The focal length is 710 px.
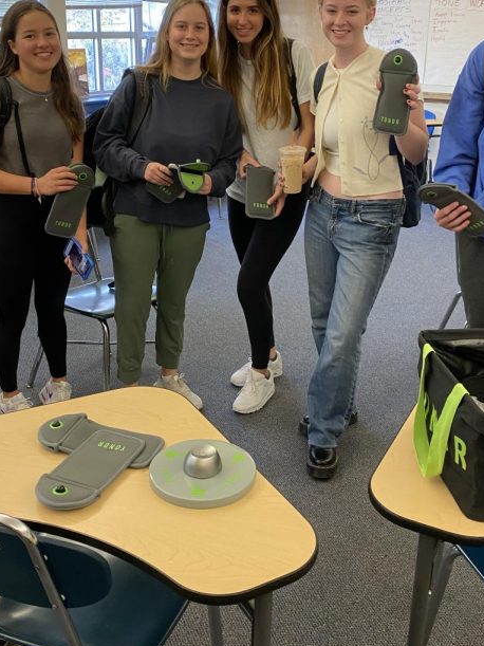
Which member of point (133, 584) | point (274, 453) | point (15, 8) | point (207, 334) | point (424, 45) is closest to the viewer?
point (133, 584)

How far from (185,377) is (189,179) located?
113 centimetres

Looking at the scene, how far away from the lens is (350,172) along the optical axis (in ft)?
6.89

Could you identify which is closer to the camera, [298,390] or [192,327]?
[298,390]

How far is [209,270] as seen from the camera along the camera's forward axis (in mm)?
4514

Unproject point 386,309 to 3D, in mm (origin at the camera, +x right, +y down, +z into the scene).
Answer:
(798, -78, 3917)

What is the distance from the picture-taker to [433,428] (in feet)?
4.01

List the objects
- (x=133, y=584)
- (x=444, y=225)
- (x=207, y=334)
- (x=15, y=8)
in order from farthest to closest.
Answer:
(x=207, y=334) → (x=15, y=8) → (x=444, y=225) → (x=133, y=584)

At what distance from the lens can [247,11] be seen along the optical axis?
2210mm

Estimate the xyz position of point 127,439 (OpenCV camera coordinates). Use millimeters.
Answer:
(-223, 225, 1383)

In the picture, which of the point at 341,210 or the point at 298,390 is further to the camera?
the point at 298,390

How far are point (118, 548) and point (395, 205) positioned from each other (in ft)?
4.59

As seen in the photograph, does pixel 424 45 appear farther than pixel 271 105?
Yes

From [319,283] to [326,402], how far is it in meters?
0.39

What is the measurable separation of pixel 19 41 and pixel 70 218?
1.86 feet

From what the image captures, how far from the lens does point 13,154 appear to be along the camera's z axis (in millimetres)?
2231

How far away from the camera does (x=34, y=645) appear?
1234 mm

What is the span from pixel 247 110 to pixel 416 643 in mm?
1744

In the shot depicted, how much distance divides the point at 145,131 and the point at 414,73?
869mm

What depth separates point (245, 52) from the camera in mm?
2353

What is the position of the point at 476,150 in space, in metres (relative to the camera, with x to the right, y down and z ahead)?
(0.61, -0.45, 1.82)

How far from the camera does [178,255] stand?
2431 mm

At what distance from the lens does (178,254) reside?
2.43m
